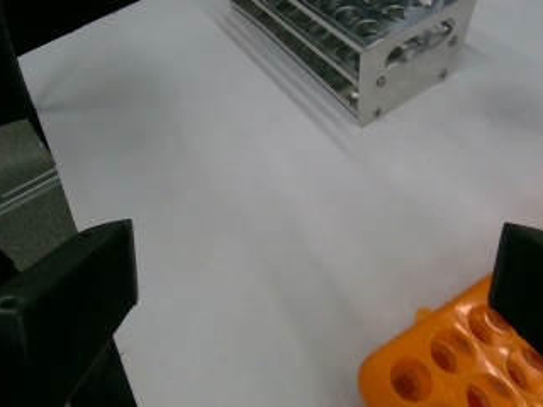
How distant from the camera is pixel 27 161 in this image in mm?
1337

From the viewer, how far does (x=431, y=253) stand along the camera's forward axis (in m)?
0.238

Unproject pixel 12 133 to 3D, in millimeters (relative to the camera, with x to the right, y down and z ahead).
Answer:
(-1010, -275, 1439)

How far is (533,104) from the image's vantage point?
0.286 meters

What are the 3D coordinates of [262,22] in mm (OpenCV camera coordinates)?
(-9, -186, 378)

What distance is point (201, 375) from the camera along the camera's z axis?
22.4 centimetres

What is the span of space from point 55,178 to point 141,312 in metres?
1.214

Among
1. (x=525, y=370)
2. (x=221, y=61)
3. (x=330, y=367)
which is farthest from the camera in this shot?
(x=221, y=61)

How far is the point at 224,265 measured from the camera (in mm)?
260

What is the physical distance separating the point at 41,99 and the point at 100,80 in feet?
0.220

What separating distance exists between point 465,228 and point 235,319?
0.536 ft

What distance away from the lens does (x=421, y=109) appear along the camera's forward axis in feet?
0.994

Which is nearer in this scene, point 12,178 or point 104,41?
point 104,41

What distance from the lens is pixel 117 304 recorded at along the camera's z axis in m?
0.083

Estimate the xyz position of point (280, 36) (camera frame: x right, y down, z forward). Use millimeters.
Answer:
(9, -163, 359)

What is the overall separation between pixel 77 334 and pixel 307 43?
29.4 cm

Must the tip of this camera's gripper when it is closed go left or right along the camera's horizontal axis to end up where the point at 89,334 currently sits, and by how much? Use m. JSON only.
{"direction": "left", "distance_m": 0.045}

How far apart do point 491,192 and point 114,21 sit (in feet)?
1.507

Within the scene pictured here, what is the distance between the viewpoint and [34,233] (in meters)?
1.157

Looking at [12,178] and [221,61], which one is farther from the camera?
[12,178]

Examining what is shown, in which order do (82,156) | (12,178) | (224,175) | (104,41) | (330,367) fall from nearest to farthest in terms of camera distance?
1. (330,367)
2. (224,175)
3. (82,156)
4. (104,41)
5. (12,178)

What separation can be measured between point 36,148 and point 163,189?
1.330 m

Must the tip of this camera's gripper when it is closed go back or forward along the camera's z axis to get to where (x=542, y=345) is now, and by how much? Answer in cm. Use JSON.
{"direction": "back", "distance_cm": 3.7}

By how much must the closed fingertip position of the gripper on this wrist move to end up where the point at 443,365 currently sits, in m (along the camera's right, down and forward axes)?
(0.068, 0.067, 0.053)

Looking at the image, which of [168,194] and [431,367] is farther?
[168,194]

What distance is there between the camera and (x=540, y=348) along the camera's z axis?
75mm

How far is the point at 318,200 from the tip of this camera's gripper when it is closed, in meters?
0.164
